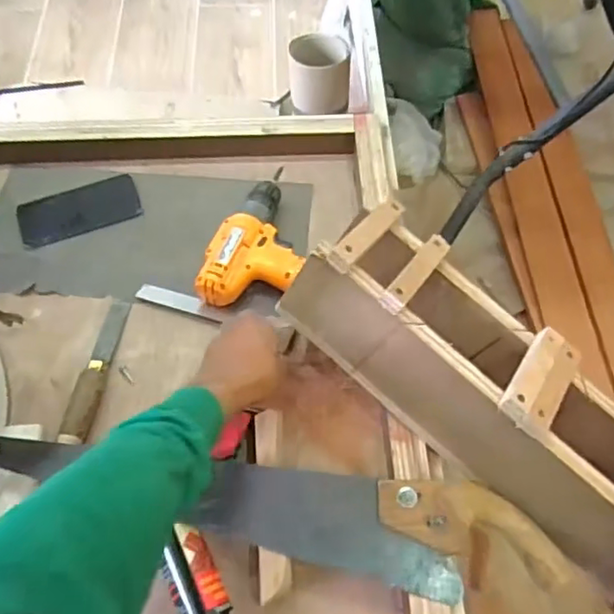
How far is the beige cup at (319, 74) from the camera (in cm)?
114.2
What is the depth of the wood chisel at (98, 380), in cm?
68.2
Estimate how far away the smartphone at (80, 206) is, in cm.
80.5
